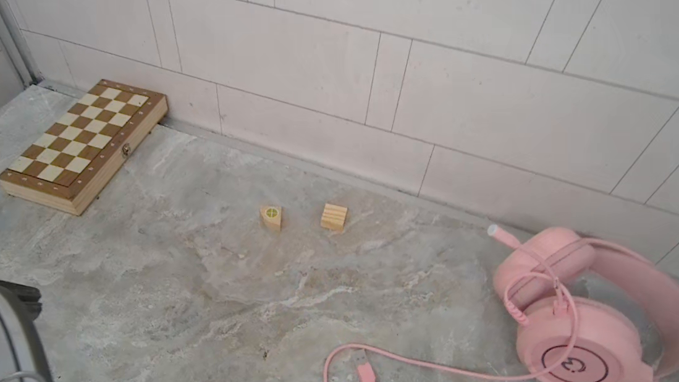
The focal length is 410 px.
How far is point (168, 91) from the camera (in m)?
0.688
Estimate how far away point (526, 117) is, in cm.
48.2
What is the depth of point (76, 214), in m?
0.566
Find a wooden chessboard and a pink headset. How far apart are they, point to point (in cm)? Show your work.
Wooden chessboard: at (60, 174), depth ~ 57.0 cm
Pink headset: at (575, 337), depth ~ 37.4 cm
Gap in the image plane ~ 59.4 cm
Depth gap = 57.0 - 37.4 = 19.6 cm
Straight-line distance = sqrt(gap in the image plane**2 + depth gap**2) = sqrt(59.4**2 + 19.6**2) = 62.6 cm
